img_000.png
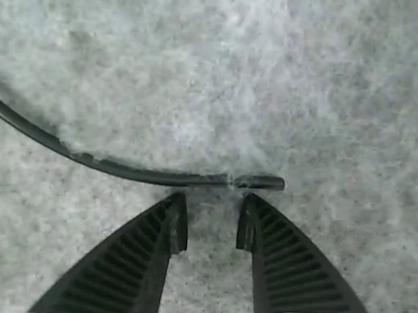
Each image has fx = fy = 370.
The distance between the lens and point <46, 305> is 3.1 inches.
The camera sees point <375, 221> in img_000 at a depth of 5.5 inches.
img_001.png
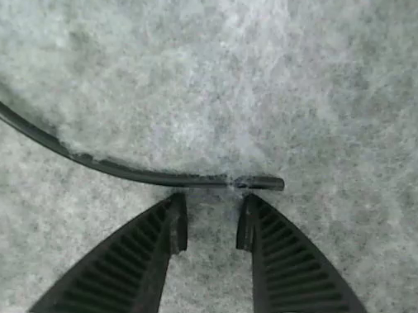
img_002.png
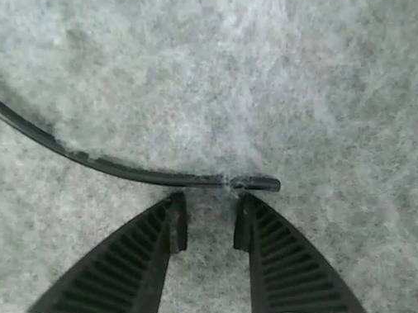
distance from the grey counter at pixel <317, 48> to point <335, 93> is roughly 0.6 inches
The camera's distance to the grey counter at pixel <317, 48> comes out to 4.6 inches.
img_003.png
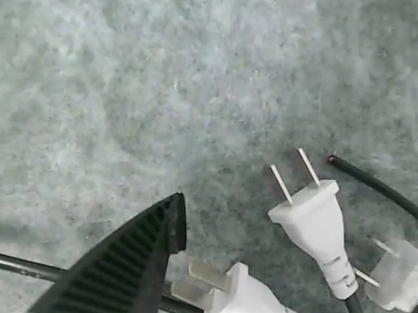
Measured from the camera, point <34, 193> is 5.1 inches away.
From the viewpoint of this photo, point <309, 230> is 5.0 inches away.
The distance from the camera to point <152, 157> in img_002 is 4.9 inches.
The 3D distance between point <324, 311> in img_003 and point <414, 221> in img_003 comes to 1.9 inches.
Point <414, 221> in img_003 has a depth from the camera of 5.6 inches.
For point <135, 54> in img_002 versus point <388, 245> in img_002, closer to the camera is point <135, 54> in img_002.
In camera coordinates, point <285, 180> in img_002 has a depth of 5.2 inches.
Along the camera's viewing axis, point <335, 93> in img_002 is 4.8 inches out.
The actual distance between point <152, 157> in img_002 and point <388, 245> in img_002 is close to 3.7 inches.
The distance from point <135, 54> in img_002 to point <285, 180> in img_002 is 2.6 inches.
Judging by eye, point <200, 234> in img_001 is 5.2 inches from the camera.
